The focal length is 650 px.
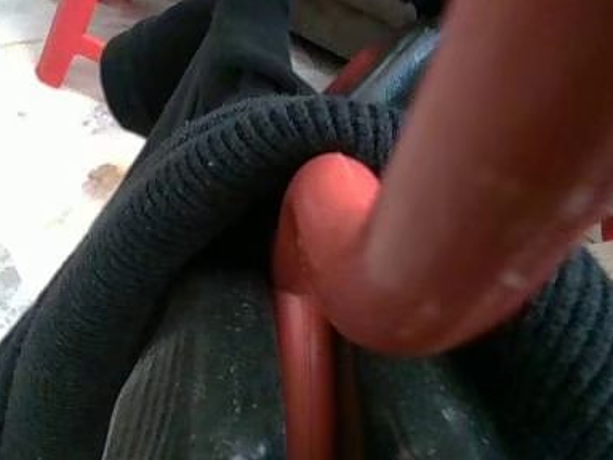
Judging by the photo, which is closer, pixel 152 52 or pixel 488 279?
pixel 488 279

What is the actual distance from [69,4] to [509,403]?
107.1 centimetres

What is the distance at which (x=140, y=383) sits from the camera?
65mm

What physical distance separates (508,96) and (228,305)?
3.5 cm

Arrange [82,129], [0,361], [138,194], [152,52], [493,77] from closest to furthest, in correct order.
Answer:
[493,77]
[138,194]
[0,361]
[152,52]
[82,129]

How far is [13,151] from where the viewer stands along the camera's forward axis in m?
1.01

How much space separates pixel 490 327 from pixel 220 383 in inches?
1.15

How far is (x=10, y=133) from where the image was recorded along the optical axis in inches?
40.36

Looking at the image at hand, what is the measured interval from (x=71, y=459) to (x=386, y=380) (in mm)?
58

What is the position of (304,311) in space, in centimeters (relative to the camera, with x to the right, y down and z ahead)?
(0.0, 0.9, 7.0)

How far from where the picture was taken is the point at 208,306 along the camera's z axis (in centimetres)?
7.1

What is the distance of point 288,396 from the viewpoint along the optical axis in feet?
0.22

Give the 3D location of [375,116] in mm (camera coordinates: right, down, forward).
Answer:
(8, -13, 75)

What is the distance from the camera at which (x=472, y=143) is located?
0.202 ft

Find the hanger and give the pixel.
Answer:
(492,140)

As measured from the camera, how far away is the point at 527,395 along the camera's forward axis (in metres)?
0.07

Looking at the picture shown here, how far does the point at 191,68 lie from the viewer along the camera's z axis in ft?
0.60

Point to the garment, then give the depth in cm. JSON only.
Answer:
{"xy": [205, 236], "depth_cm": 7.6}

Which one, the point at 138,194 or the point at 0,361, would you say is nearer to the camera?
the point at 138,194
